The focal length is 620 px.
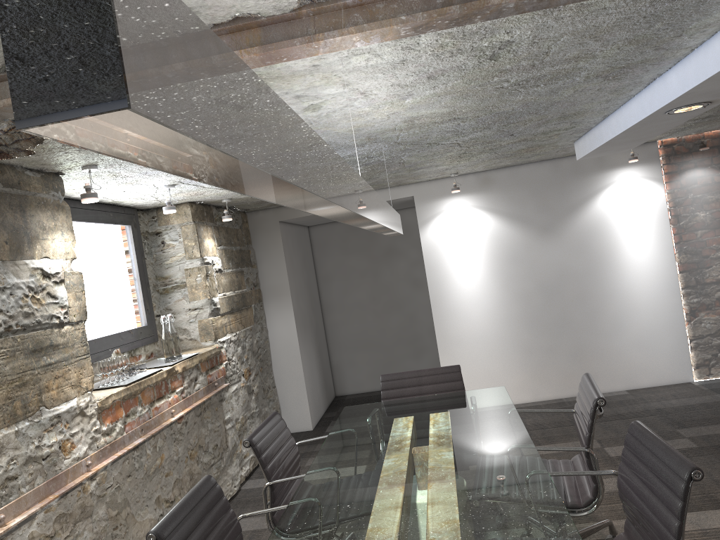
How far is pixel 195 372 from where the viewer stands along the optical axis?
410 centimetres

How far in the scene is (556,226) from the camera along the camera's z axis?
18.4 feet

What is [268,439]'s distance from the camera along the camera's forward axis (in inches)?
113

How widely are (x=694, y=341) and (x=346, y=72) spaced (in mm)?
4558

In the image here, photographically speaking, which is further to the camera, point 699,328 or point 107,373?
point 699,328

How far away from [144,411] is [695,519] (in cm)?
287

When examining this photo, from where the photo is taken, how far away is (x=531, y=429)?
16.1ft

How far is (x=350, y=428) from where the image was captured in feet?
10.1

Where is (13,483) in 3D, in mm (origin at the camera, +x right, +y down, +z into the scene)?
(-1298, 800, 2338)

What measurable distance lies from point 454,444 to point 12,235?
201cm

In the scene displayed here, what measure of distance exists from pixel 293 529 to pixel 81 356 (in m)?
1.48

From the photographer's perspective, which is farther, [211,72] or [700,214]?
[700,214]

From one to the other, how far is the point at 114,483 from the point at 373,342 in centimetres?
443

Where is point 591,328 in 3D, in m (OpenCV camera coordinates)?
(2.08, 0.52, 5.60)

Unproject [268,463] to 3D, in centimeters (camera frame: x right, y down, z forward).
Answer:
(-40, 85, 274)

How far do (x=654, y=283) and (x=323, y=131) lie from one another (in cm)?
387

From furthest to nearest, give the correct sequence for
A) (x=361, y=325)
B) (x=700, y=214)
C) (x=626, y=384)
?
(x=361, y=325)
(x=626, y=384)
(x=700, y=214)

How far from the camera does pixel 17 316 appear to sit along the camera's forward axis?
2.49m

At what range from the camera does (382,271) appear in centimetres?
718

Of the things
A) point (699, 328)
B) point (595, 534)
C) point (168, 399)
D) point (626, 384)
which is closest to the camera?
point (595, 534)

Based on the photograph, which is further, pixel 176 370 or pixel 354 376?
pixel 354 376

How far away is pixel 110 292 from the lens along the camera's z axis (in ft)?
13.1

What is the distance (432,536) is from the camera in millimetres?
1777
